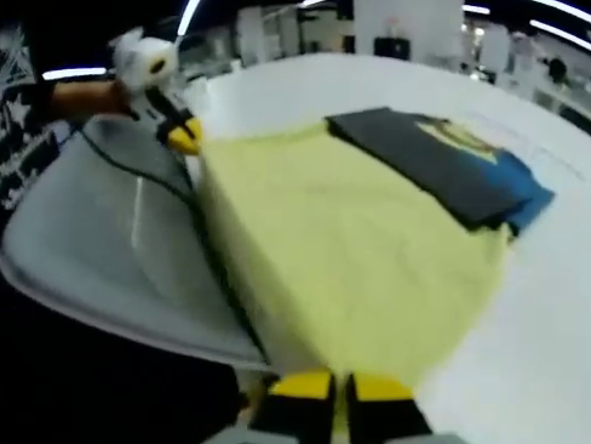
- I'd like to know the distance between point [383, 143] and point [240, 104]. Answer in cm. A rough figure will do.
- 47 cm
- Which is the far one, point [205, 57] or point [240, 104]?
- point [205, 57]
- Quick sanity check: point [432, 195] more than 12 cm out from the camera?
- yes
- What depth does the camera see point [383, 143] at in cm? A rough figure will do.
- 31 cm
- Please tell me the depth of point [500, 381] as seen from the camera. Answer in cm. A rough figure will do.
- 10 cm
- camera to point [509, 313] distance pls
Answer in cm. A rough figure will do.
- 13 cm
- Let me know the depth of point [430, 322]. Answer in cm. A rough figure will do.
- 12 cm
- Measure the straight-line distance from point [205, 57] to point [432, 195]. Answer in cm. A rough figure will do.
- 566 cm
